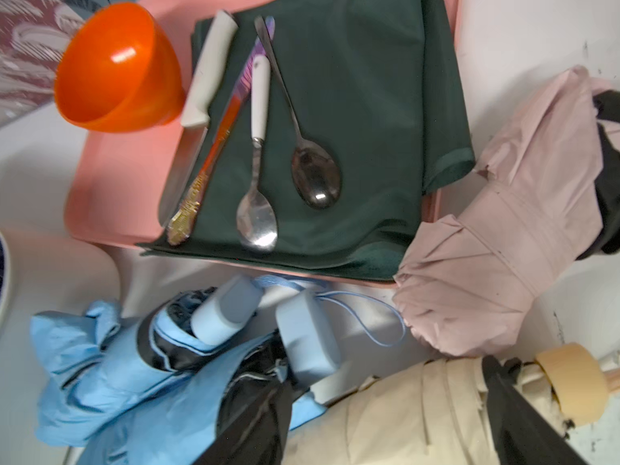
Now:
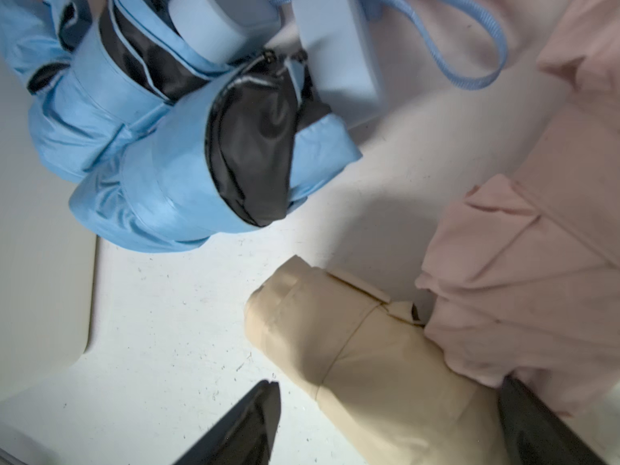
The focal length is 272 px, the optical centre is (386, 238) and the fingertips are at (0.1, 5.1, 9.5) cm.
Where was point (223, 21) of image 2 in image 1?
[225, 324]
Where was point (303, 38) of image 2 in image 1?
[283, 339]
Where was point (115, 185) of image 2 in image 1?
[121, 456]
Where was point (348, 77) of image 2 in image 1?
[313, 362]
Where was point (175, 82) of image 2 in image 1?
[185, 360]
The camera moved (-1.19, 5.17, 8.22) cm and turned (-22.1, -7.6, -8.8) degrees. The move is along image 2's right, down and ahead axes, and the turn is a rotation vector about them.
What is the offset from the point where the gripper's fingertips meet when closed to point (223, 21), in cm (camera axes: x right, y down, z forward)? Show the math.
Match in image 1: (225, 324)
Lens distortion: small, but non-square pixels can throw off triangulation
Depth by eye ≈ 11.4 cm
Right of the camera ≈ -6.9 cm
Down from the camera ≈ -8.5 cm
From the fingertips = (right, down, depth) - fingertips = (-6.9, -8.5, 11.4) - (0.1, 5.1, 9.5) = (-7.0, -13.6, 1.9) cm
Between the fingers? no
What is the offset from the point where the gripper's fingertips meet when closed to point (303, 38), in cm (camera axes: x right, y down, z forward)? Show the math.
Match in image 1: (283, 339)
Lens distortion: small, but non-square pixels can throw off triangulation
Depth by eye ≈ 10.2 cm
Right of the camera ≈ -3.1 cm
Down from the camera ≈ -7.0 cm
From the fingertips = (right, down, depth) - fingertips = (-3.1, -7.0, 10.2) - (0.1, 5.1, 9.5) = (-3.2, -12.1, 0.7) cm
Between the fingers? no
